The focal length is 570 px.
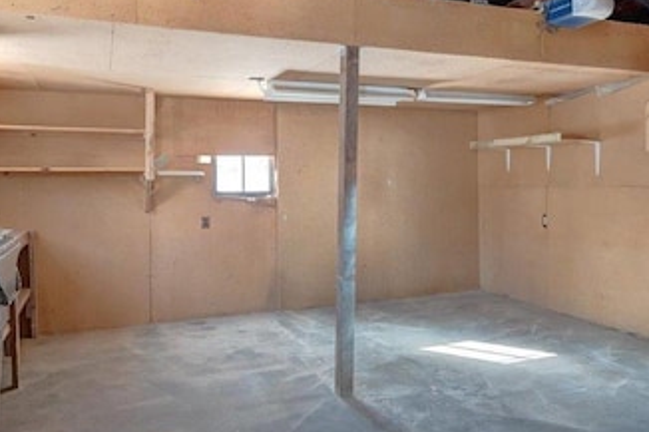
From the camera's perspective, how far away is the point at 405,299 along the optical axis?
648 cm

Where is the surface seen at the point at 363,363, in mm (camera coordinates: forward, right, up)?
(4271, 291, -1073)

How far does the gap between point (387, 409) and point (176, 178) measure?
3203 mm

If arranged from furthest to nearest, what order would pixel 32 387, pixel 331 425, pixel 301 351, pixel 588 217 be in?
pixel 588 217, pixel 301 351, pixel 32 387, pixel 331 425

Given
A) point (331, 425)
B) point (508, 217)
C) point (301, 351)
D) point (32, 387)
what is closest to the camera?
point (331, 425)

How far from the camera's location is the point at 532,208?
6.07 meters

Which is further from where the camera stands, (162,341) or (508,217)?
(508,217)

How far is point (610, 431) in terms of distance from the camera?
312cm

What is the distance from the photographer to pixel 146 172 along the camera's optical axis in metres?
5.32

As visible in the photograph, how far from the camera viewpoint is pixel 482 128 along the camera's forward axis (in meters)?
6.79

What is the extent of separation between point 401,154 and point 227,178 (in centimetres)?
200

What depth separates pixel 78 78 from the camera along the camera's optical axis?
14.9 feet

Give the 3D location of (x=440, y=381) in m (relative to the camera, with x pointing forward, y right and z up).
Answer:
(3.89, 0.79, -1.10)

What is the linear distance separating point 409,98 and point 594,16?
1746 millimetres

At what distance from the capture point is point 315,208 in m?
6.10

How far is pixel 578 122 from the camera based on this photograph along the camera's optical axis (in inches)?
214

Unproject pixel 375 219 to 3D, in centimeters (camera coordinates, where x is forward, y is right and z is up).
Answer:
(638, 58, -3)

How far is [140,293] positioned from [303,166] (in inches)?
81.0

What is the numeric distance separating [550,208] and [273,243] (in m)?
2.90

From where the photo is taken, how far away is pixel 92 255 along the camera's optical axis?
534 cm

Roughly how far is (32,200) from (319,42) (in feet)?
10.7

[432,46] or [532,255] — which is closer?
[432,46]

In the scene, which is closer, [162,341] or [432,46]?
[432,46]
